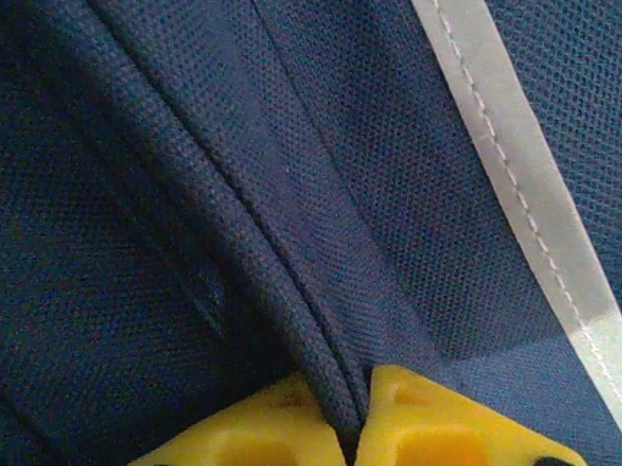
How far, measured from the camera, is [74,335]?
0.086 metres

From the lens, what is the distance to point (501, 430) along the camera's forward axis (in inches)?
2.78

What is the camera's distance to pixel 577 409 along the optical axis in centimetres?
11.3

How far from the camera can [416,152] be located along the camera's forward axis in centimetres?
9.2

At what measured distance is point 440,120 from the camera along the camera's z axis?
0.300ft

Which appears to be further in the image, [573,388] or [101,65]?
[573,388]

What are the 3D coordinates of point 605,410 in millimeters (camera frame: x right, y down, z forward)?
(60, 36, 115)

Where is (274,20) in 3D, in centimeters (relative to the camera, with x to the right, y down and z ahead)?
(-0.5, -3.1, 8.0)

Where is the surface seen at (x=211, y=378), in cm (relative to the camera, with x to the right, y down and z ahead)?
(-1.5, 2.3, 9.2)

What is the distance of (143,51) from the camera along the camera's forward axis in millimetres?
63

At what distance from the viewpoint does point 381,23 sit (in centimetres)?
8.6

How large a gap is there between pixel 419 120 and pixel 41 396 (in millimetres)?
70

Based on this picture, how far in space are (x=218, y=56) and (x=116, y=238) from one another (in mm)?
32

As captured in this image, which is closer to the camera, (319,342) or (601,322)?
(319,342)

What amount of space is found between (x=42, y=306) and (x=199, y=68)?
42 mm

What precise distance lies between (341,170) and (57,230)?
1.68 inches

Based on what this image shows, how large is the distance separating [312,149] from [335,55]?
0.050ft

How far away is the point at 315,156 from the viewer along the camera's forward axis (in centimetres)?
8.5

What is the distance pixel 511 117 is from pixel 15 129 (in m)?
0.075

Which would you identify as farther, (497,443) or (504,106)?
(504,106)

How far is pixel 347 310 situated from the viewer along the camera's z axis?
0.277 feet
